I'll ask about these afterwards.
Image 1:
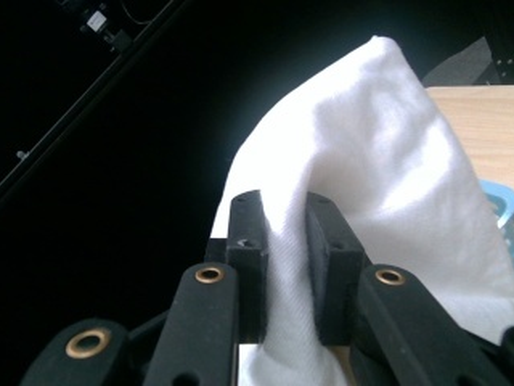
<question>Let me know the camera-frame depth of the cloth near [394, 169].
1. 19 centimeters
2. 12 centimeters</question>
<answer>2. 12 centimeters</answer>
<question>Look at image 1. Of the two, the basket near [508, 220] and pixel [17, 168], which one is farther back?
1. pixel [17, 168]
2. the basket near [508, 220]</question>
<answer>1. pixel [17, 168]</answer>
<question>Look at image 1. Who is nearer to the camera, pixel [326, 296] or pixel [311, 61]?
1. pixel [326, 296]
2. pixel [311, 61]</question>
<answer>1. pixel [326, 296]</answer>
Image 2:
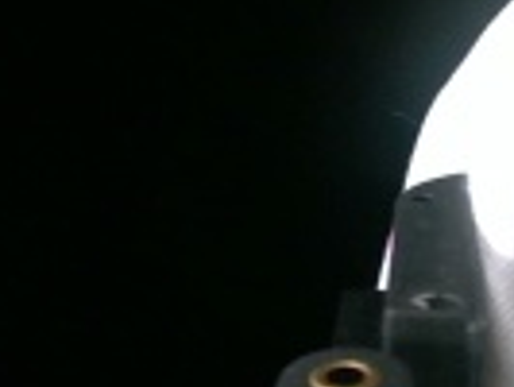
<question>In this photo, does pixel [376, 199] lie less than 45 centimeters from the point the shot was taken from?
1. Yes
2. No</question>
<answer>2. No</answer>
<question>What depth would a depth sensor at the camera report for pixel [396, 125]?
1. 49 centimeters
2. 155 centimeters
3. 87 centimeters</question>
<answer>3. 87 centimeters</answer>
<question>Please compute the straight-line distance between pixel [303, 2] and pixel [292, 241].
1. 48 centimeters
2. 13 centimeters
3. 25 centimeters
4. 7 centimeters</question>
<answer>3. 25 centimeters</answer>
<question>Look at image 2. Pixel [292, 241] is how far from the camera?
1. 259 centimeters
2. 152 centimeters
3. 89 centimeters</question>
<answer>3. 89 centimeters</answer>
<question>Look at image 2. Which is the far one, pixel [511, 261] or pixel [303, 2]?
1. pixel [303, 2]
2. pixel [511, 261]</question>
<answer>1. pixel [303, 2]</answer>
